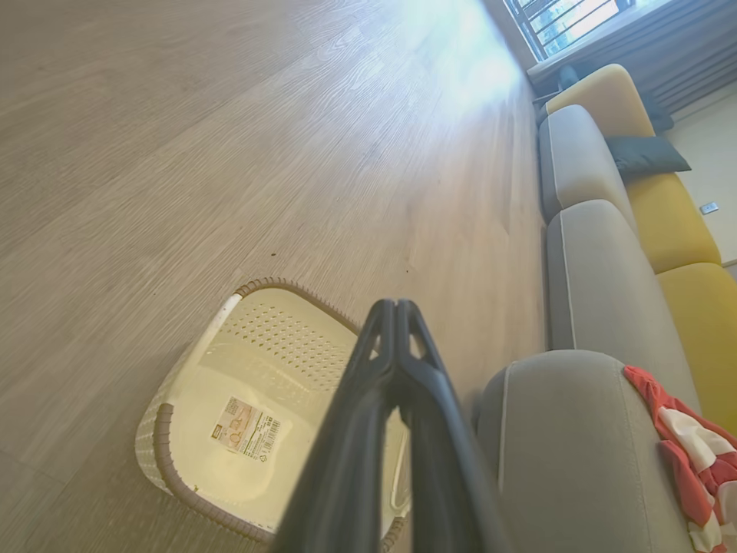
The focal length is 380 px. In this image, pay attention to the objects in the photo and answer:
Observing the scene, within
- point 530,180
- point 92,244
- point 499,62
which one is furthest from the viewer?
point 499,62

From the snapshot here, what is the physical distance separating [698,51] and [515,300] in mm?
3472

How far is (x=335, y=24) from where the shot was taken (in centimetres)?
104.4

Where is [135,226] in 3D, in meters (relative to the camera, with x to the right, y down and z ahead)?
(-0.296, -0.065, 0.499)

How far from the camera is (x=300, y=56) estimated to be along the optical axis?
0.87 meters

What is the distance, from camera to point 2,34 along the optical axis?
1.507 feet

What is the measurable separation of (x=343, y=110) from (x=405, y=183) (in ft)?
0.81

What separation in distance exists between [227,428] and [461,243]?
2.794 feet

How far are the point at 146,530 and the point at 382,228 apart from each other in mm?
650

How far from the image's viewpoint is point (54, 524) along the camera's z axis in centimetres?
35.7

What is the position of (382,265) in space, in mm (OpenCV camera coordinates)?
(30, -25, 819)

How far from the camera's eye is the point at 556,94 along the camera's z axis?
2.93m

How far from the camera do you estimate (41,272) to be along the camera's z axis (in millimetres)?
416

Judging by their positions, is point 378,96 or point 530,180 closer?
point 378,96

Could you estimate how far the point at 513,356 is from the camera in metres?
1.11

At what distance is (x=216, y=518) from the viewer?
315 millimetres

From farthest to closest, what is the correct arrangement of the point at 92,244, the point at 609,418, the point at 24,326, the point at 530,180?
1. the point at 530,180
2. the point at 609,418
3. the point at 92,244
4. the point at 24,326

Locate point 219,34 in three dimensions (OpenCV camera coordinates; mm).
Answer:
(-282, -458, 712)

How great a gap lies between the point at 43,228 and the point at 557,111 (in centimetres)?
299.0

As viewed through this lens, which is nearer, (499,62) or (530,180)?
(530,180)

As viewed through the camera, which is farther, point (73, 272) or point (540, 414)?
point (540, 414)

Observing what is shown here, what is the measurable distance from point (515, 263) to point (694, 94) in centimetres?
332.3

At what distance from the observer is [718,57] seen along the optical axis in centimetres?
279.2
